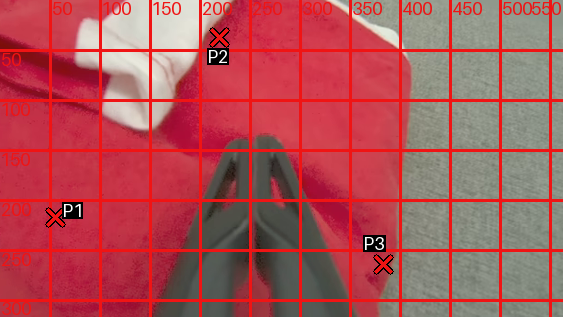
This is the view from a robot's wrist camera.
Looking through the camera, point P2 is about 140 mm away.
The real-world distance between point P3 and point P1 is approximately 83 mm.
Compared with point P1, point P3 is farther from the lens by 34 mm.
